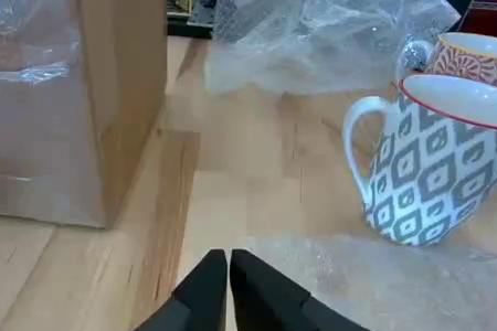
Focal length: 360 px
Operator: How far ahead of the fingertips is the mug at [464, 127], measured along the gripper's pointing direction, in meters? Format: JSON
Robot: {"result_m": 0.107}
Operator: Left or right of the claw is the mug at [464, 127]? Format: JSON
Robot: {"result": "right"}
